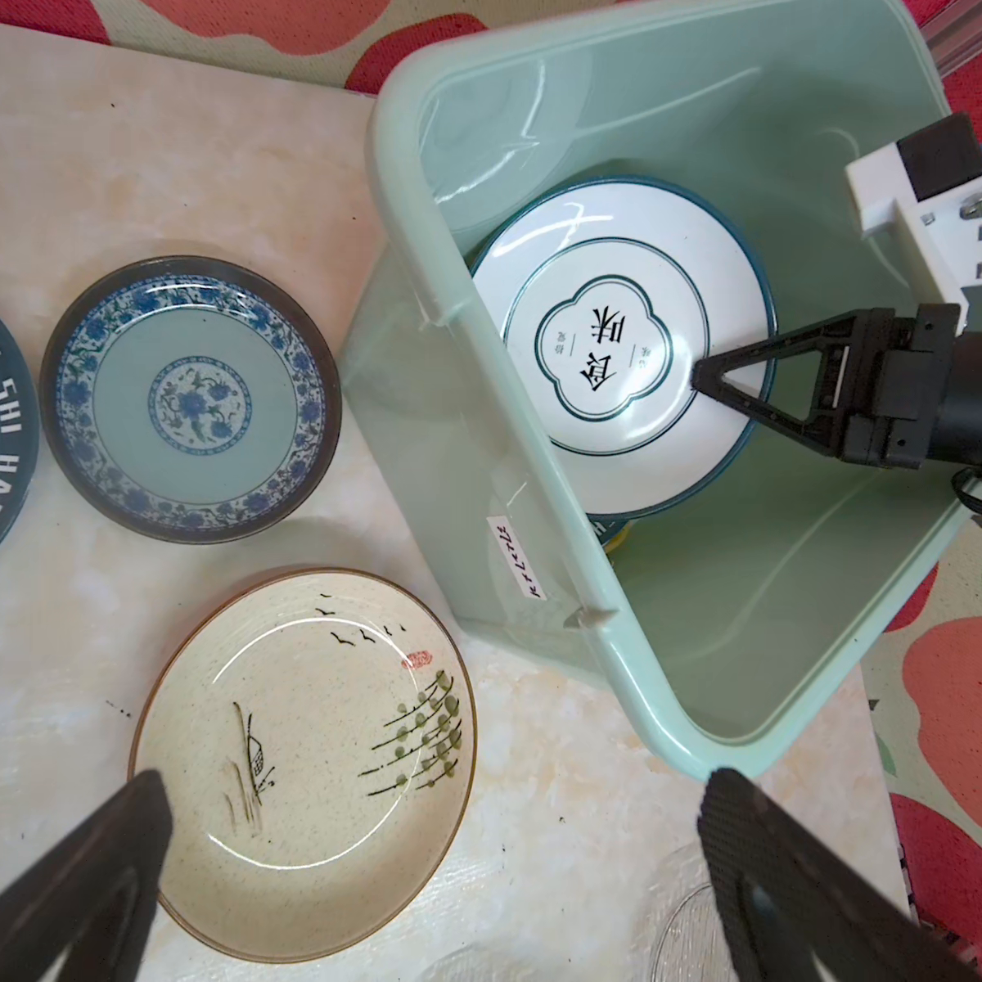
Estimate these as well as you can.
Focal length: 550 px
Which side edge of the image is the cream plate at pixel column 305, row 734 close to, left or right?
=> left
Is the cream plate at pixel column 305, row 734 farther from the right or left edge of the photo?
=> right
